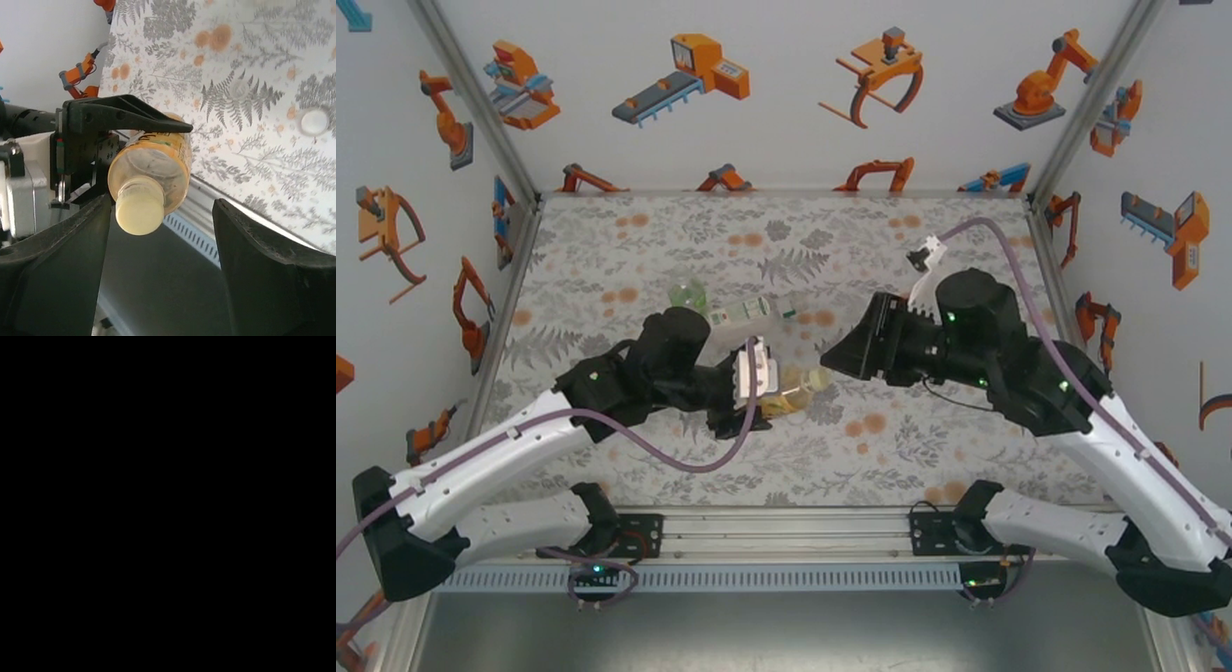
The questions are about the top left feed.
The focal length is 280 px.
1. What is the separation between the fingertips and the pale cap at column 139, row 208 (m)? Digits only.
0.021
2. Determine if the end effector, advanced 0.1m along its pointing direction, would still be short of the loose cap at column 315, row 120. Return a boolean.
True
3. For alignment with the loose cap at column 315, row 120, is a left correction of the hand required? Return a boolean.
False
